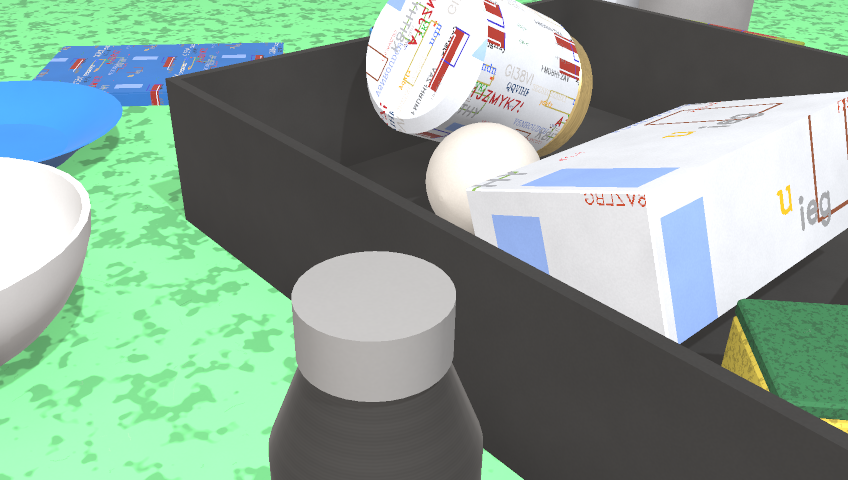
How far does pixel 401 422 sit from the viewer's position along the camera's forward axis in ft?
0.467

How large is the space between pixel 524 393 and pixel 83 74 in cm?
47.1

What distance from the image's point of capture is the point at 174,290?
0.354 metres

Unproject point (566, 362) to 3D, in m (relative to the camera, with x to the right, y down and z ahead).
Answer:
(0.040, 0.035, 0.227)

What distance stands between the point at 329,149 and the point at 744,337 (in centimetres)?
25.5

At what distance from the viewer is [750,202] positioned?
29.5cm

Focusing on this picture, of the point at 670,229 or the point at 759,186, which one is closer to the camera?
the point at 670,229

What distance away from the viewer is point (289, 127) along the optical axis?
42.8 cm

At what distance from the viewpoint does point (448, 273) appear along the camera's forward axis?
25.6 cm

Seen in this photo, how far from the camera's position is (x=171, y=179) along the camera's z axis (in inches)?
17.87

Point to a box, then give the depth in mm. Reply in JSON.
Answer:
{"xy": [679, 206], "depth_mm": 267}

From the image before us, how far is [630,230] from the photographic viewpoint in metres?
0.265

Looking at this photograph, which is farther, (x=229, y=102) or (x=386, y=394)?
(x=229, y=102)

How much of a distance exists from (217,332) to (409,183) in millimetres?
159

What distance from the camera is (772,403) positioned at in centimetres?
18.1

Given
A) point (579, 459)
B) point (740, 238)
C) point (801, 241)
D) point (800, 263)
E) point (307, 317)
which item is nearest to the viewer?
point (307, 317)

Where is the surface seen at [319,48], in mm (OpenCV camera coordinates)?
(-55, -102, 423)

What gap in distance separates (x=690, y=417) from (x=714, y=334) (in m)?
0.139
